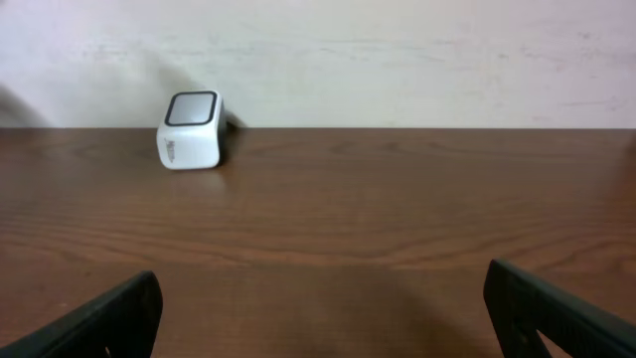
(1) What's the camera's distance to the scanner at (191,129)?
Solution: 45.5cm
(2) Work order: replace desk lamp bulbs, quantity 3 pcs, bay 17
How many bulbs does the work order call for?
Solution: 3 pcs
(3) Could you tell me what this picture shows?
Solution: A small white boxy device with a dark square panel sits near the back of a brown table against a pale wall, with two black gripper fingers at the bottom corners.
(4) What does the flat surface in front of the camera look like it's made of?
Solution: It looks like wood or a wood-grain finish.
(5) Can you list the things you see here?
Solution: boxy device, tabletop, wall, gripper fingers
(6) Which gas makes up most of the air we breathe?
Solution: nitrogen
